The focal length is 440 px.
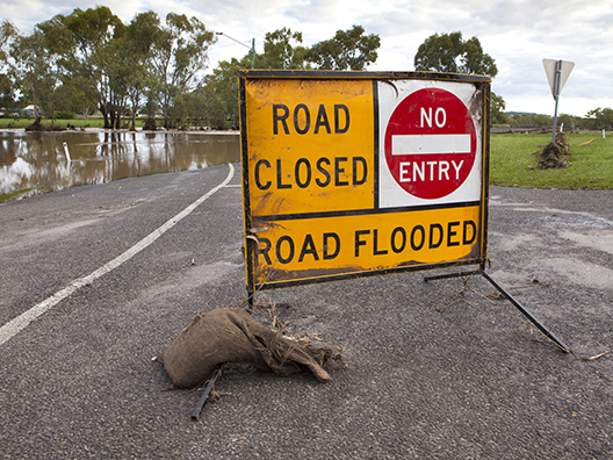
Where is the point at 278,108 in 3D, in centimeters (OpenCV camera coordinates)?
(-19, -82, 298)

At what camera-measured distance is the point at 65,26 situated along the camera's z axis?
63.6 m

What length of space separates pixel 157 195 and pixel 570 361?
29.1 ft

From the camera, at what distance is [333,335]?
3105 mm

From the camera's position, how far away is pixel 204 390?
2382mm

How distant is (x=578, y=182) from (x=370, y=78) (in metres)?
9.21

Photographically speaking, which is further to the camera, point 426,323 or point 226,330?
point 426,323

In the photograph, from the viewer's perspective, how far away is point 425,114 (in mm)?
3302

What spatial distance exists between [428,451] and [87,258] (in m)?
4.29

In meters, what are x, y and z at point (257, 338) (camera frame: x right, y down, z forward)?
(-0.30, 0.65, 2.64)

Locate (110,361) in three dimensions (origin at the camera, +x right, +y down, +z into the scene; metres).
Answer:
(-1.22, 0.82, 2.74)

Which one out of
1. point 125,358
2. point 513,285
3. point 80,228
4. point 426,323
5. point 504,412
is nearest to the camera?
point 504,412

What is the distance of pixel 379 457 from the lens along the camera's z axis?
76.6 inches

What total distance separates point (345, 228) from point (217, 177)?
35.5 ft

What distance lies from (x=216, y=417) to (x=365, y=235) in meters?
1.63

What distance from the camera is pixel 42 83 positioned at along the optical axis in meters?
55.4

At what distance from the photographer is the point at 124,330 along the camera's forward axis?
3175 millimetres

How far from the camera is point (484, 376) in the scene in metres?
2.59

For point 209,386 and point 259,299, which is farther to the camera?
point 259,299

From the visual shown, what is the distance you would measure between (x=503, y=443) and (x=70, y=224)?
6943mm

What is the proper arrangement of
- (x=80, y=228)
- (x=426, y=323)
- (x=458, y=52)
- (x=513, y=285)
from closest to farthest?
(x=426, y=323), (x=513, y=285), (x=80, y=228), (x=458, y=52)

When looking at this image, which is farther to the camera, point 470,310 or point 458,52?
point 458,52

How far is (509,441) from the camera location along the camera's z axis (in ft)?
6.70
